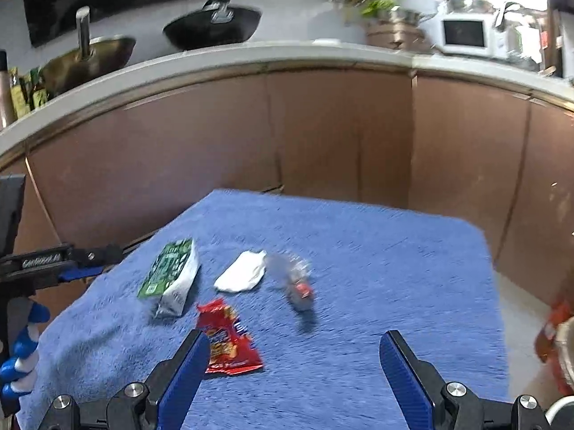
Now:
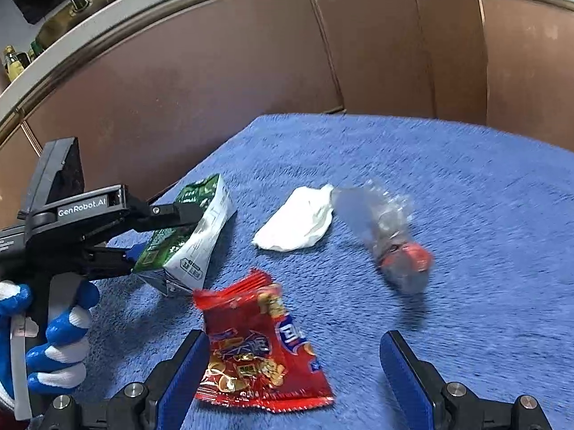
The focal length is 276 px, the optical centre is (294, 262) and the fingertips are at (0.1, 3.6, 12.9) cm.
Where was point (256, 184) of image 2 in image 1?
[214, 246]
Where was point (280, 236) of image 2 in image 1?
[231, 282]
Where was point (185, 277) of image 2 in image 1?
[174, 302]
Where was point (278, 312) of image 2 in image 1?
[233, 316]
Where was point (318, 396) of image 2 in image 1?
[255, 365]
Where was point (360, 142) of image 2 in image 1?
[287, 220]
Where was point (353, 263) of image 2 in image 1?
[275, 298]
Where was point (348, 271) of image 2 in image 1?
[272, 303]
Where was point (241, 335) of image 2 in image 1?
[215, 329]
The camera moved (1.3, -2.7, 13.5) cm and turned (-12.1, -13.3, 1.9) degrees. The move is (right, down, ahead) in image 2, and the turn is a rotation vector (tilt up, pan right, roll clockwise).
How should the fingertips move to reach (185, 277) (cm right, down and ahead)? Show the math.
Match in image 1: (174, 302)
Lens distortion: too large to triangulate
Depth ≈ 19.9 cm
Right of the camera ≈ -8.3 cm
Down from the camera ≈ 1.1 cm
From the fingertips = (right, down, depth) − fingertips = (-8.3, 1.1, 19.9) − (0.1, 3.6, 12.9) = (-8.4, -2.5, 7.0) cm
Between the fingers? no
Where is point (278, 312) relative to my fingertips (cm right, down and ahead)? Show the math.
Match in image 1: (233, 316)
Lens distortion: small
Corrected for the turn = (233, 316) rotated by (12.1, 13.3, -1.9) degrees = (300, 257)
Disparity in y = 257 − 312 = -55 px
Pixels from centre = 257 − 262 = -5 px
Depth = (focal length × move down − pixels from centre × move ahead) / disparity = (276 × (-2.7) − (-5) × 13.5) / (-55) = (-745.2 − (-67.5)) / (-55) = -677.7 / (-55) = 12.3 cm
Right of the camera = (x − centre x) × depth / focal length = (278 − 294) × 12.3 / 276 = -0.7 cm
Down from the camera = (y − centre y) × depth / focal length = (312 − 262) × 12.3 / 276 = 2.2 cm
From the fingertips = (right, down, depth) − fingertips = (-0.7, 2.2, 12.3) − (0.1, 3.6, 12.9) = (-0.8, -1.4, -0.6) cm
Between the fingers? maybe
